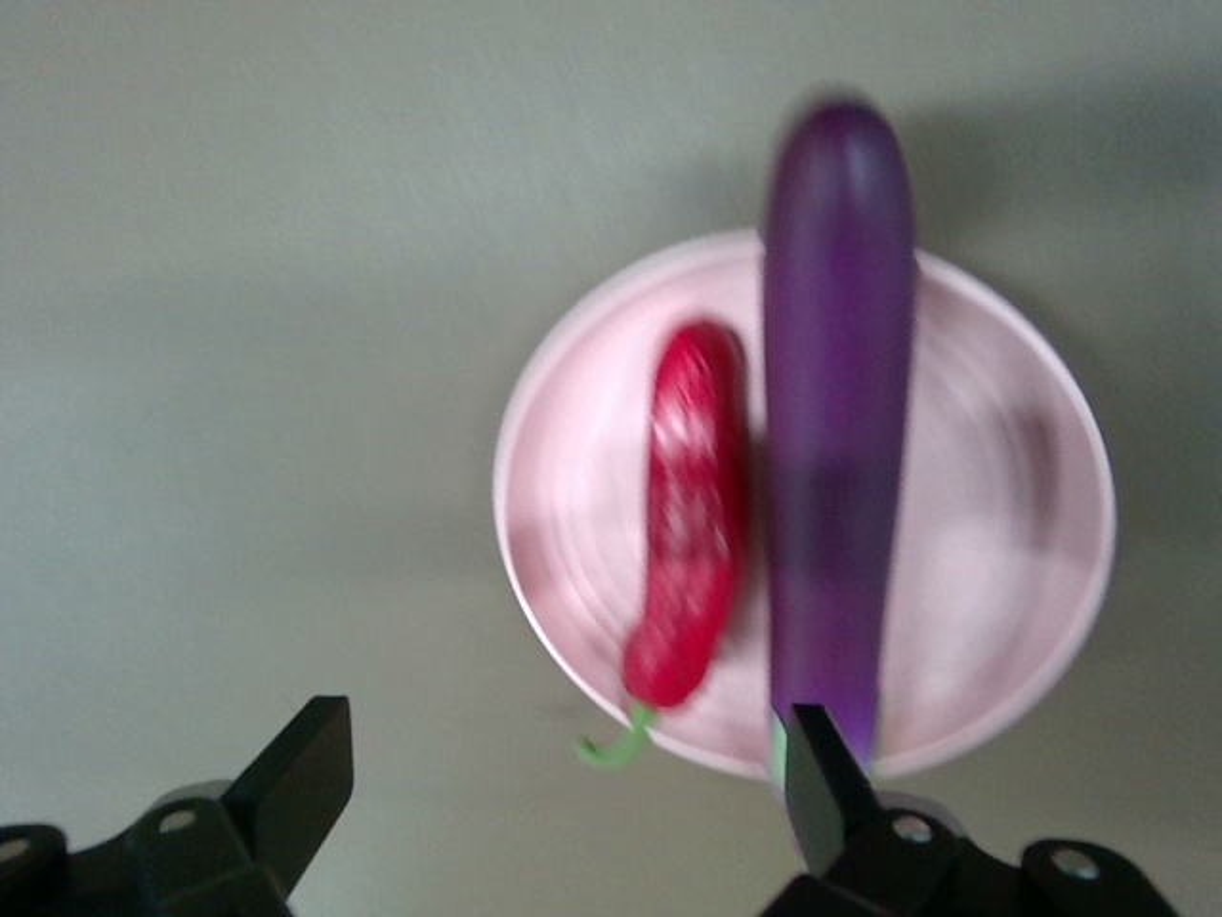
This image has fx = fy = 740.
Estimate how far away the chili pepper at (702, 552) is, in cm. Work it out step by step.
Actual span ≈ 3.2 cm
Edge pixels: (646, 541), (742, 561)
Span in the image = √((742 - 646)² + (561 - 541)²) = 98 px
Distance from the camera = focal length × actual span / span in the image = 740 × 3.2 / 98 = 24.2 cm
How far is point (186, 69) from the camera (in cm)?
26.4
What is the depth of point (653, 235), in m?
0.25
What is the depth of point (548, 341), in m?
0.27
